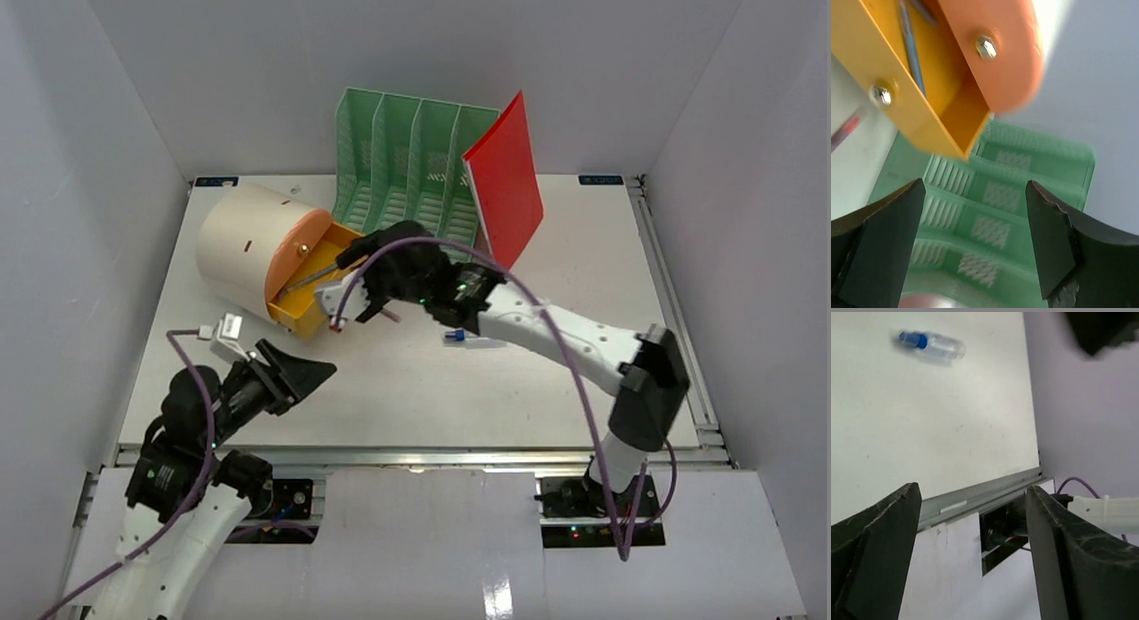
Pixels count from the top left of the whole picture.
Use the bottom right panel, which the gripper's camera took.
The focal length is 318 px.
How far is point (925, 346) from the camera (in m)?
0.45
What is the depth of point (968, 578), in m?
0.54
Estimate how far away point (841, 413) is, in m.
0.36
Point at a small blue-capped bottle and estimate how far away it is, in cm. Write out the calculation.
Pixel: (930, 344)
Endpoints: (927, 358), (932, 332)
Span in the image = √((932 - 927)² + (358 - 332)²) = 26 px
Real span ≈ 4.1 cm
Depth = focal length · real span / span in the image = 318 · 4.1 / 26 = 50.1 cm
